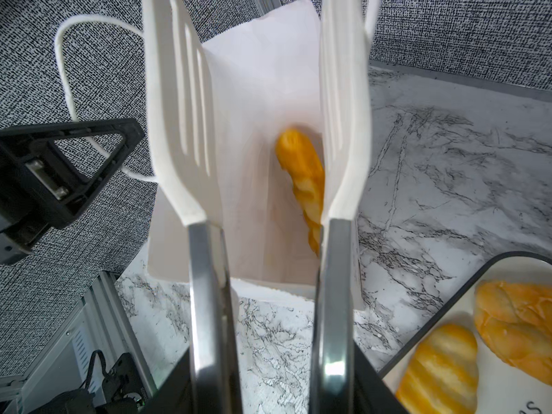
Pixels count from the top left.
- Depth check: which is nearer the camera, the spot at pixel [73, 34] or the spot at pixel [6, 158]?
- The spot at pixel [6, 158] sits closer.
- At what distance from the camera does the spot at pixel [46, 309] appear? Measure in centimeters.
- Approximately 53.4 centimeters.
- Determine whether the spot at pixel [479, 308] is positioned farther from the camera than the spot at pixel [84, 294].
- no
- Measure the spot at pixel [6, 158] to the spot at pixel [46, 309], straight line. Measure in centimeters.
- Approximately 59.4 centimeters.
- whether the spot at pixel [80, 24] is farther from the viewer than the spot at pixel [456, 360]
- yes
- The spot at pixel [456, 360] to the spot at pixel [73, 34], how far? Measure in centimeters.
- 67.6 centimeters or so.
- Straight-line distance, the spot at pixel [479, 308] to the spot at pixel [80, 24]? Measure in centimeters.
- 67.4 centimeters
